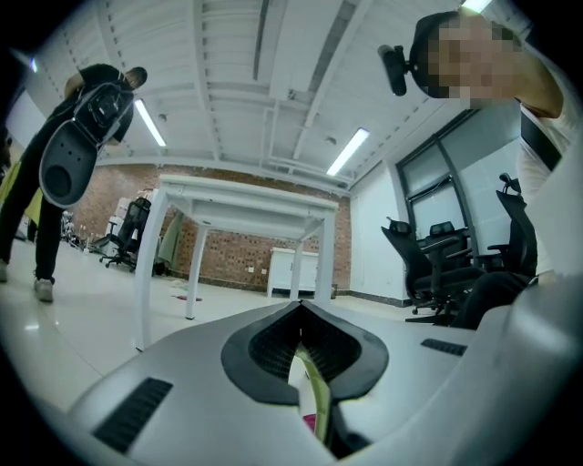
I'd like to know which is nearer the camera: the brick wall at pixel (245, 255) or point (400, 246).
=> point (400, 246)
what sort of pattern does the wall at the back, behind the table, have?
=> it has a brick pattern in reddish-brown tones.
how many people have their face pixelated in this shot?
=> just one person has a pixelated face.
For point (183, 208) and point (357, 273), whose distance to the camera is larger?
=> point (357, 273)
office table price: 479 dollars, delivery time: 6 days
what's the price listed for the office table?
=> the office table is listed at 479 dollars.
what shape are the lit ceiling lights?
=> they're long, thin rectangular strips.
